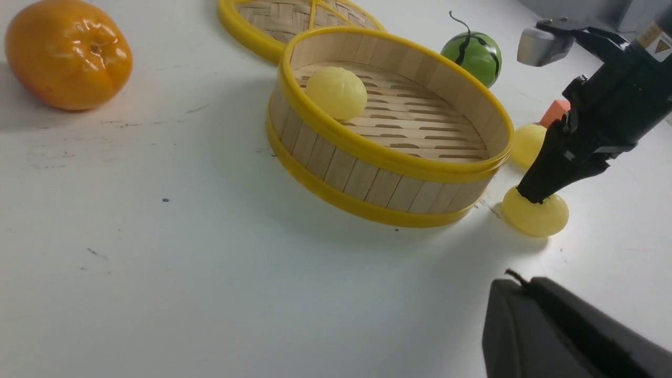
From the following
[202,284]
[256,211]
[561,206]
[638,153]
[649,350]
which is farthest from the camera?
[638,153]

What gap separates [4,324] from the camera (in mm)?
242

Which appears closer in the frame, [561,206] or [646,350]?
[646,350]

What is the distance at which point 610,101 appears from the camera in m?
0.34

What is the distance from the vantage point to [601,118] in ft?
1.13

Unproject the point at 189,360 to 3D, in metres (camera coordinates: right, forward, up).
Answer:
(-0.081, 0.258, -0.090)

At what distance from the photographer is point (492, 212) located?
449 mm

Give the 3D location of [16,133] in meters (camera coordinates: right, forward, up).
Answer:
(-0.226, 0.334, 0.043)

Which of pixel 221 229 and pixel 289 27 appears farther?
pixel 289 27

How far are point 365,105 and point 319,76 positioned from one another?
4.7cm

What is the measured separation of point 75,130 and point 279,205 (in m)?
0.16

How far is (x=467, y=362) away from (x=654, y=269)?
276 millimetres

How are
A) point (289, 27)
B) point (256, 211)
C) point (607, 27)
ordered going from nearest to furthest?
point (256, 211) → point (289, 27) → point (607, 27)

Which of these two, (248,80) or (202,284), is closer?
(202,284)

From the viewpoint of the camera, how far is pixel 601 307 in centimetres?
39.7

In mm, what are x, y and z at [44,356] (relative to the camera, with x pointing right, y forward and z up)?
(-146, 237, -80)

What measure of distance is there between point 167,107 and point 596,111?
0.34 metres

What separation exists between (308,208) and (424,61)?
0.711ft

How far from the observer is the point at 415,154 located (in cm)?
40.9

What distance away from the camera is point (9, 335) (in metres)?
0.24

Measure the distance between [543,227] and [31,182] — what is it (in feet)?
1.30

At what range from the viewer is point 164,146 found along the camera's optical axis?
372 mm

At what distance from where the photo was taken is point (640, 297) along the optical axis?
426mm
